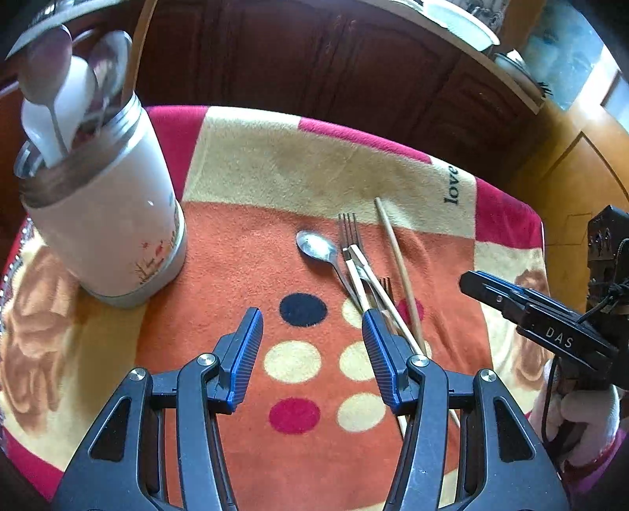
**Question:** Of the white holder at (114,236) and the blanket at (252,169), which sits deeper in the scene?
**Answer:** the blanket

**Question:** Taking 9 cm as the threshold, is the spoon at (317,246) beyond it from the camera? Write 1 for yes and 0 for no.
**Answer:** 1

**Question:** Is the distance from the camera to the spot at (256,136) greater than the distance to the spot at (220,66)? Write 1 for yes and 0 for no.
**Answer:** 0

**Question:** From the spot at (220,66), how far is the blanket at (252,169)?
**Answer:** Close to 76.7 cm.

